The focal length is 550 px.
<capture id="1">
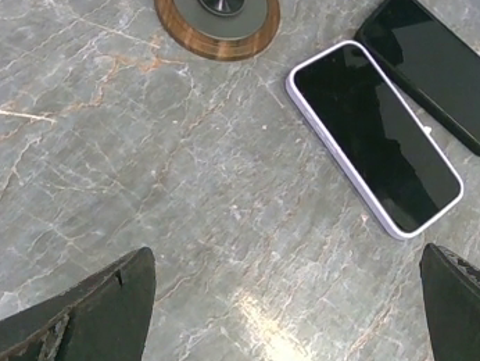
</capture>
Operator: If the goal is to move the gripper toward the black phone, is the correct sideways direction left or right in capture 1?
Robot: right
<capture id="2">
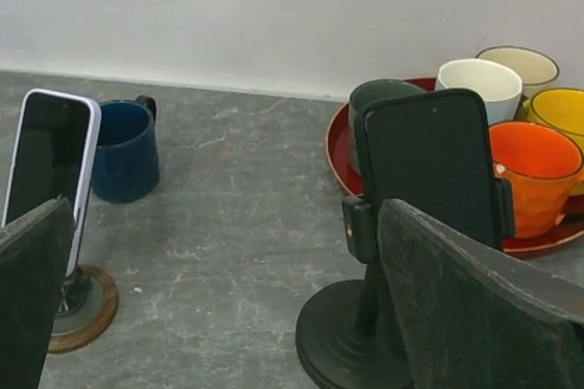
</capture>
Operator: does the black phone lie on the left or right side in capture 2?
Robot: right
